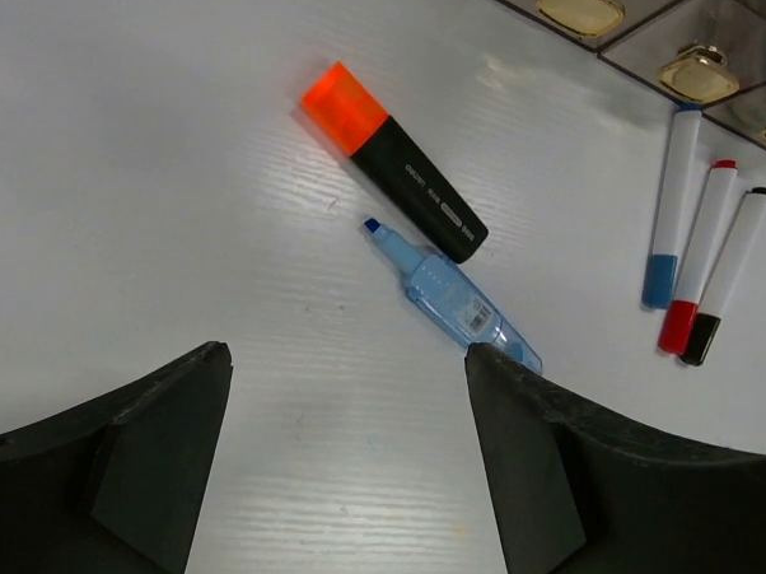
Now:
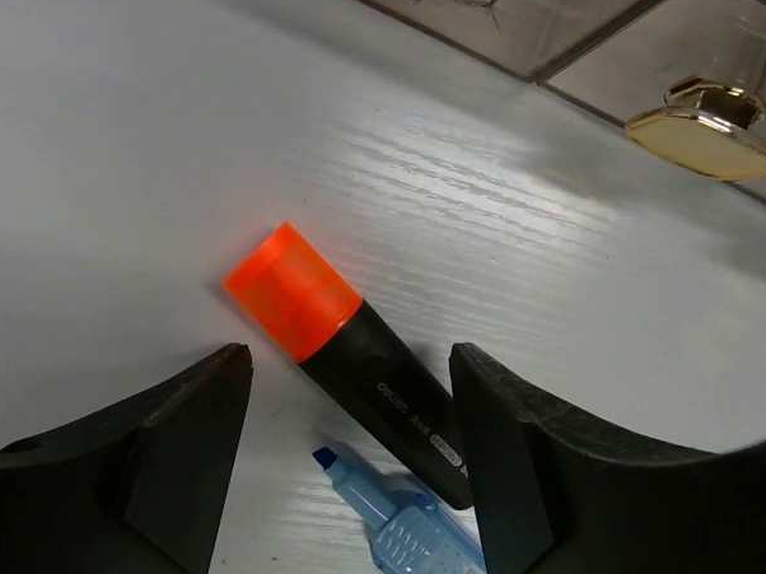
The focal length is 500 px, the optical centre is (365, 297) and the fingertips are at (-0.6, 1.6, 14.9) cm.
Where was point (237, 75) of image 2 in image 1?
out of view
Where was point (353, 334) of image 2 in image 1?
[384, 136]
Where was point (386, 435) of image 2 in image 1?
[412, 206]
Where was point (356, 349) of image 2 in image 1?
[387, 145]
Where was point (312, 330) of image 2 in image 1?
[358, 132]
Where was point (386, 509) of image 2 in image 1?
[416, 259]
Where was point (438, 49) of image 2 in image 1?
out of view
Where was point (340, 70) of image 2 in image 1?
out of view
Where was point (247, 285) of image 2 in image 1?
[316, 101]
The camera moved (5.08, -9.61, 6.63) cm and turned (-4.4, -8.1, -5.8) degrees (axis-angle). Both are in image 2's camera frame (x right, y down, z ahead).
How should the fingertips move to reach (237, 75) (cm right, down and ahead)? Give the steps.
Match in image 1: out of view, so can't triangulate
Estimated depth ~ 14.4 cm
Right of the camera = (x - centre x) * depth / focal length = (237 - 365) * 14.4 / 500 = -3.7 cm
Down from the camera = (y - centre y) * depth / focal length = (75 - 297) * 14.4 / 500 = -6.4 cm
Offset = (right, down, depth) - fingertips = (-3.7, -6.4, 14.4) - (-0.6, 1.6, 14.9) = (-3.1, -8.0, -0.5) cm
Is that point where the fingertips would close? no
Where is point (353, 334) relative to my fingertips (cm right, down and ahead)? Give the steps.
Match in image 1: (384, 136)
Lens distortion: small
With the camera's turn undone = (384, 136) rotated by (4.4, 8.1, 5.8) degrees = (476, 96)
Parallax in y = 96 - 334 = -238 px
Pixels from centre = 96 - 297 = -201 px
Depth = (focal length * move down - pixels from centre * move ahead) / parallax = (500 * (-9.61) - (-201) * 6.63) / (-238) = (-4805 - (-1332.63)) / (-238) = -3472.37 / (-238) = 14.6 cm
Right of the camera = (x - centre x) * depth / focal length = (353 - 365) * 14.6 / 500 = -0.4 cm
Down from the camera = (y - centre y) * depth / focal length = (334 - 297) * 14.6 / 500 = 1.1 cm
Offset = (right, down, depth) - fingertips = (-0.4, 1.1, 14.6) - (-0.6, 1.6, 14.9) = (0.2, -0.5, -0.3) cm
Is that point where the fingertips would close? yes
